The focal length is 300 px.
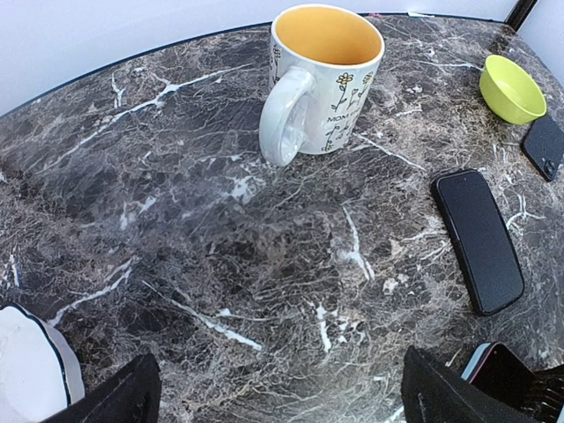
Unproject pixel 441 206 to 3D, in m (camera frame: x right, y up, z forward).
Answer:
(0.166, 0.006, 0.272)

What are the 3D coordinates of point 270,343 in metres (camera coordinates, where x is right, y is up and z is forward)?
(-0.004, -0.105, 0.229)

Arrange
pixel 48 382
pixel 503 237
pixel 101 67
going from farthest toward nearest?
pixel 101 67, pixel 503 237, pixel 48 382

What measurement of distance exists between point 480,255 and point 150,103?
0.392 metres

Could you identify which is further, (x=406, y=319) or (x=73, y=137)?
(x=73, y=137)

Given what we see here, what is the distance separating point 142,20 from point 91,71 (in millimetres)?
108

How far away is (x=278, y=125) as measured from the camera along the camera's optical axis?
197 mm

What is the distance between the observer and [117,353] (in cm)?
21.7

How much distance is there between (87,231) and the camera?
10.11 inches

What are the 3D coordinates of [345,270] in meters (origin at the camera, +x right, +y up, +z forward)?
(0.061, -0.050, 0.253)

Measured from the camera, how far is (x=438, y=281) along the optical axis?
0.823ft

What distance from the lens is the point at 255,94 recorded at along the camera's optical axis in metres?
0.322

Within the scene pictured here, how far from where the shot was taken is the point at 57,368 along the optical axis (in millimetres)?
170

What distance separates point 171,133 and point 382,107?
239 mm

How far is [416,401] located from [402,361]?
6.79 inches

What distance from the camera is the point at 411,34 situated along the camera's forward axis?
0.391m

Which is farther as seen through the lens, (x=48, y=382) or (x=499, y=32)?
(x=499, y=32)

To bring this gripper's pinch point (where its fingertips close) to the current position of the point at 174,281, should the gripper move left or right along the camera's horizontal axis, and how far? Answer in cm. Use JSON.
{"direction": "left", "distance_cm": 8.8}

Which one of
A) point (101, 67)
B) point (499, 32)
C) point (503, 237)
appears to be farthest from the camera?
point (499, 32)

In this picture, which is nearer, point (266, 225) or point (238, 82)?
point (266, 225)

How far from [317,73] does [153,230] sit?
0.628ft

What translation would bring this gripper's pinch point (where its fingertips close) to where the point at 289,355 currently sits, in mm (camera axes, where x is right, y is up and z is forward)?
(9, -61, 133)

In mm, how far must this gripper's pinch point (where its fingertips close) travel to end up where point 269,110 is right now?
157

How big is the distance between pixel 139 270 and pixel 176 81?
224 mm

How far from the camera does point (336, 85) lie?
19.8 cm

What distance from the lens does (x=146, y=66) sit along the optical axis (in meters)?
0.340

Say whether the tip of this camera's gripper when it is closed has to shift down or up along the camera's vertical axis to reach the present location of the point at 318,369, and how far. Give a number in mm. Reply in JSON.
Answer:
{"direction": "down", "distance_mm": 73}
